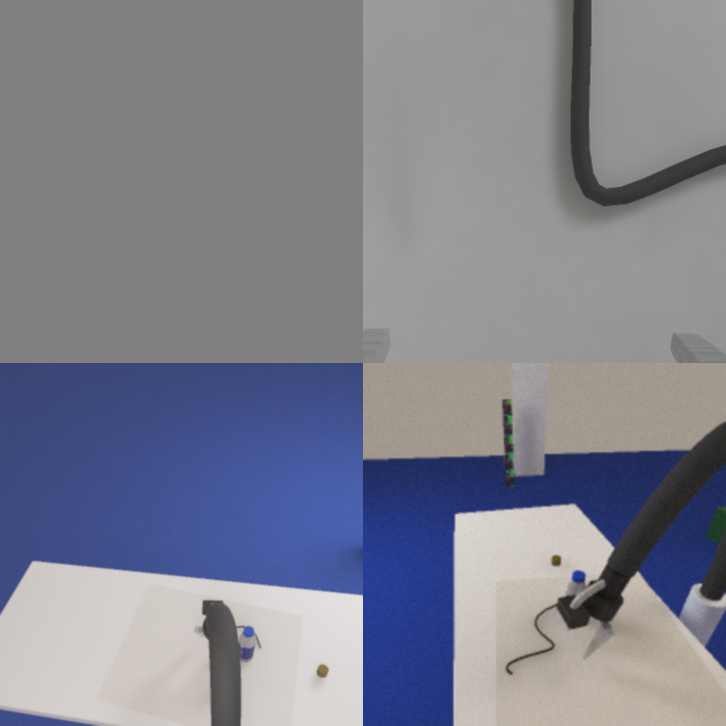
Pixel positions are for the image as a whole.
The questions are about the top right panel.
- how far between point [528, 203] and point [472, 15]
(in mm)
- 66 mm
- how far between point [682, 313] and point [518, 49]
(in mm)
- 100 mm
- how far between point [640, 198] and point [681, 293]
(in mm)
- 33 mm
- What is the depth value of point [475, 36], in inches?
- 5.1 in
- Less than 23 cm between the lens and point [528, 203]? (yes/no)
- yes
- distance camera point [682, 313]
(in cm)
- 12.5 cm
